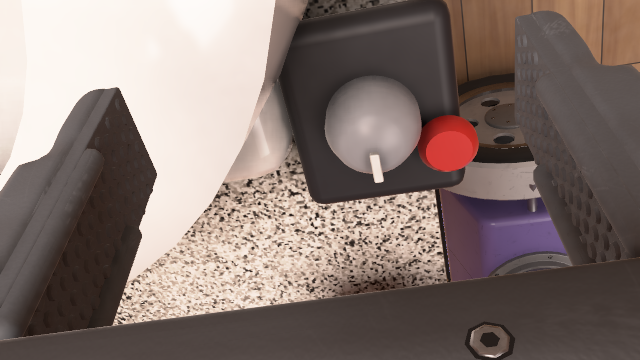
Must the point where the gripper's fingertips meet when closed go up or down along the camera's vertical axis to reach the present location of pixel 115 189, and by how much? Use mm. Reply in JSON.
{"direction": "down", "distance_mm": 22}

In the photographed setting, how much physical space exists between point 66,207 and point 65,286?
15 mm

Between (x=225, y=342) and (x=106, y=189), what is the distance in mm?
79

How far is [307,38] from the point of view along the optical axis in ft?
1.07

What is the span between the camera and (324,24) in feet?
1.07

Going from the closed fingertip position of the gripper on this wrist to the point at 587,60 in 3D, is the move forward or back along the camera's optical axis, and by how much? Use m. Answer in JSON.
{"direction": "back", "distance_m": 0.035}

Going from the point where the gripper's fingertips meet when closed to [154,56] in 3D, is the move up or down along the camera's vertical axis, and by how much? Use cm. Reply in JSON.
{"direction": "up", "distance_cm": 2.4}

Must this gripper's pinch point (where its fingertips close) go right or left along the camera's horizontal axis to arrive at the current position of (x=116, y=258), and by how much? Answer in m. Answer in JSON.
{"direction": "left", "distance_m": 0.044}

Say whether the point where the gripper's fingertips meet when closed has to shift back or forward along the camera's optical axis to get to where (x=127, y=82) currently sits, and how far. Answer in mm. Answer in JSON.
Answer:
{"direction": "forward", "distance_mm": 67}

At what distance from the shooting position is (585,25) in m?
1.17

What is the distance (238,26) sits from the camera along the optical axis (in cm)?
22.8

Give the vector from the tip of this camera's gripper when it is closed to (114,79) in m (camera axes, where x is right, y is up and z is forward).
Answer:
(-0.074, 0.016, 0.066)

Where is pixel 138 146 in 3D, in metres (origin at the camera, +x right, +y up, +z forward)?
(-0.046, 0.008, 0.154)

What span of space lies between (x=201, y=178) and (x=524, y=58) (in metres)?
0.17

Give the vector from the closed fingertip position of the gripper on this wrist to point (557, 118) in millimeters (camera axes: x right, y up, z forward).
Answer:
(42, -9, -45)

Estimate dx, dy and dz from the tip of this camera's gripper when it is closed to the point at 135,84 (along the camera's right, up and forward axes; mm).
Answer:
(-67, 15, 67)

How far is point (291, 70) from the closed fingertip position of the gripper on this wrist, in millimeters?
189

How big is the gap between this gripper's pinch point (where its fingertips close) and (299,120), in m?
0.20

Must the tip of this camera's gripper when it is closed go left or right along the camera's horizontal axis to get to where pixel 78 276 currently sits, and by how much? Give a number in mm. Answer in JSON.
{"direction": "left", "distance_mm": 46}

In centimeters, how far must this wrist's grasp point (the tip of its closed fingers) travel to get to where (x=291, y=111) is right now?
20.2
